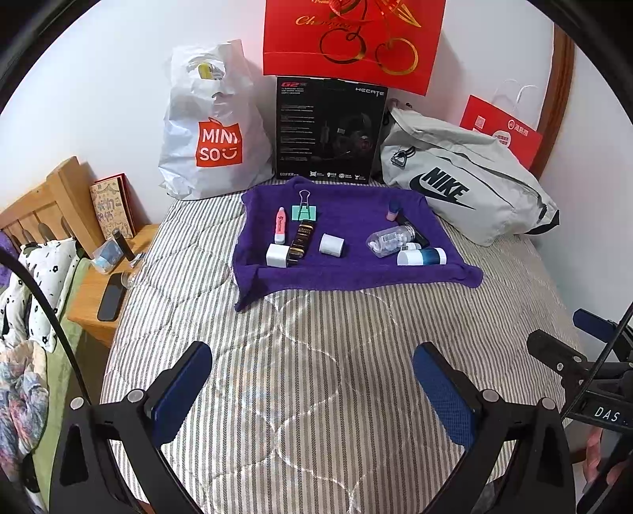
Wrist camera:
Prompt: Find the distance between the surface at <144, 113> and the camera. [centimetres] Round it. Leave out the unit.
Response: 40

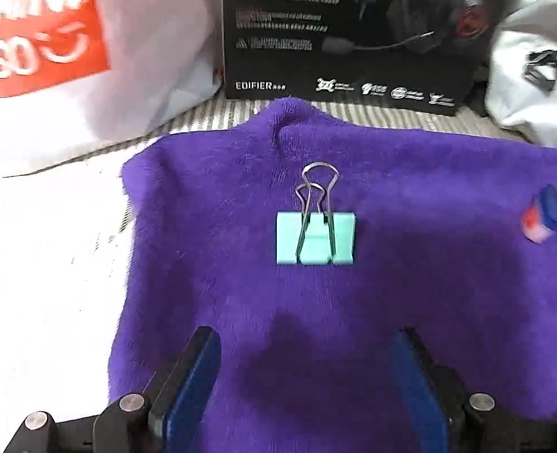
Prompt: Find the distance between the surface at <537, 330> and the camera. [centimetres] Round it. Leave out the unit.
Response: 16

